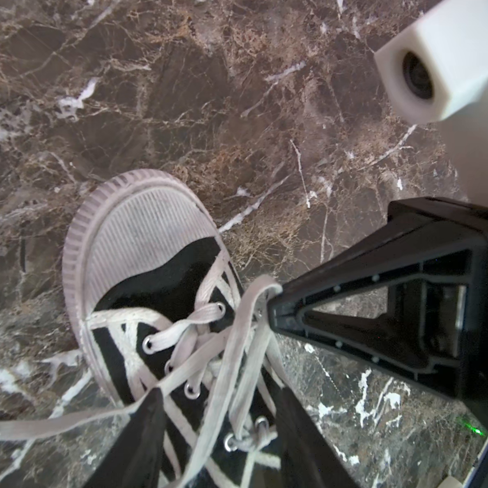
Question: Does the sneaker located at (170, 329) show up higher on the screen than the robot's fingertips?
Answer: Yes.

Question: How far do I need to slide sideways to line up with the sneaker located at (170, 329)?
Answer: Left 0.9in.

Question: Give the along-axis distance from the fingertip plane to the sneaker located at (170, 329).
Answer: Roughly 1.8in.

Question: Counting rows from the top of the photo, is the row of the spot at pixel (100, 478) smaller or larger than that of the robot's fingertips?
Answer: Larger.

